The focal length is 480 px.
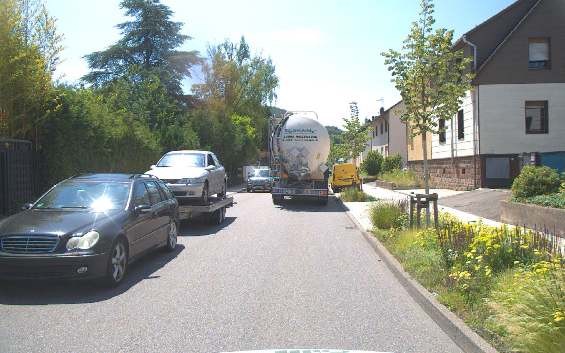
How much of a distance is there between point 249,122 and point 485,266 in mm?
36602

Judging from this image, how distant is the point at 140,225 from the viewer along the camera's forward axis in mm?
7076

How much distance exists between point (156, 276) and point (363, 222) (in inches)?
333

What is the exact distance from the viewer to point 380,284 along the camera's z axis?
6.66 meters

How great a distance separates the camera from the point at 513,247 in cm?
569

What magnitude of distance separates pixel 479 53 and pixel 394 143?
41.8 m

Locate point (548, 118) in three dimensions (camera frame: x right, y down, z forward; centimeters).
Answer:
(1212, -245, 2204)

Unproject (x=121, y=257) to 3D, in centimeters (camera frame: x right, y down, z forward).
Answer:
(-223, 108, 639)

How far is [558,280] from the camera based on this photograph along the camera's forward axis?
3391mm

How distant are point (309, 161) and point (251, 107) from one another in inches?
1267

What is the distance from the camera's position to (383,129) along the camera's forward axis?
53.6m

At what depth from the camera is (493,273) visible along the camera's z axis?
5151 mm

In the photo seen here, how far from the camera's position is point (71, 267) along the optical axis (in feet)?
20.1

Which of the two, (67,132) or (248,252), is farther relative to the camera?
(67,132)

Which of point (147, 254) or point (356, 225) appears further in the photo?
point (356, 225)

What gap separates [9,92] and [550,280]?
12.3 meters

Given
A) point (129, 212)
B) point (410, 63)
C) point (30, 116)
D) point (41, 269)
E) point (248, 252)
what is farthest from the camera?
point (30, 116)

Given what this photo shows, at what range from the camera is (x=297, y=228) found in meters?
12.9

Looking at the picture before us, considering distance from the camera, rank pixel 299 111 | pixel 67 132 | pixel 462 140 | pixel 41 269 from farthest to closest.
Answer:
1. pixel 462 140
2. pixel 299 111
3. pixel 67 132
4. pixel 41 269

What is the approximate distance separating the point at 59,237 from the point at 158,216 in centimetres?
191

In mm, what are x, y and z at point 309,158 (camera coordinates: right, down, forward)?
(909, -584, 19160)

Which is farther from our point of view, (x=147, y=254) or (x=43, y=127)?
(x=43, y=127)

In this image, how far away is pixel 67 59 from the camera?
12.6 metres
